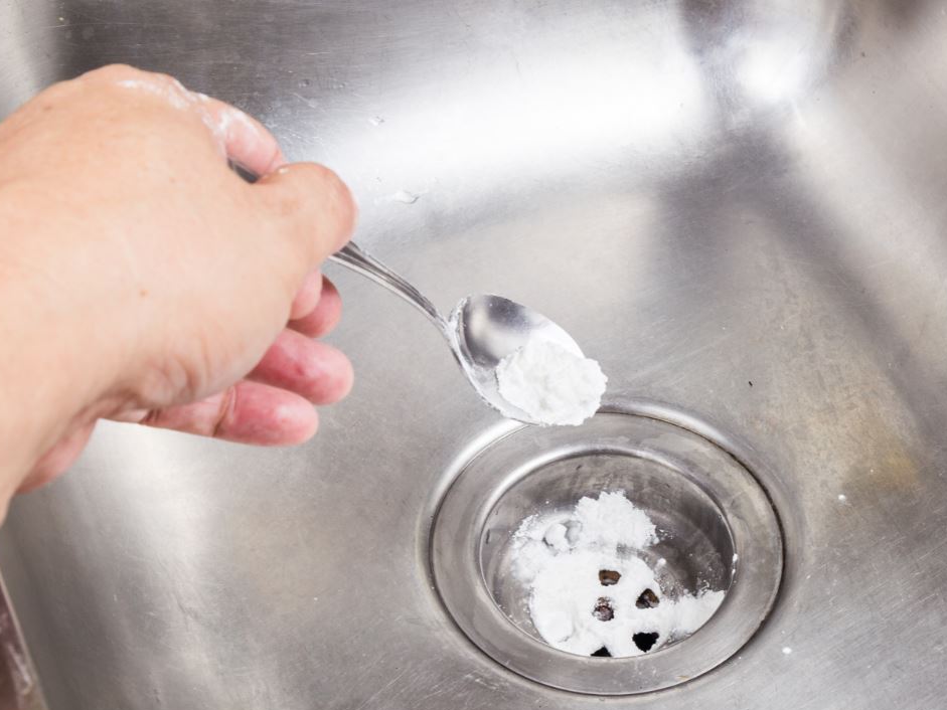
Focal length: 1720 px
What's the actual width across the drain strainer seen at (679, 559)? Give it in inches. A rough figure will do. Looks like 4in.
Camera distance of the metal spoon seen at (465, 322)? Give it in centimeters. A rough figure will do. 50cm from the camera.
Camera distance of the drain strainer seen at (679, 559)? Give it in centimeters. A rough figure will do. Roughly 50cm from the viewpoint.
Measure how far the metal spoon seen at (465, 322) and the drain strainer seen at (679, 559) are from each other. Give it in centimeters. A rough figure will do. Around 9cm.
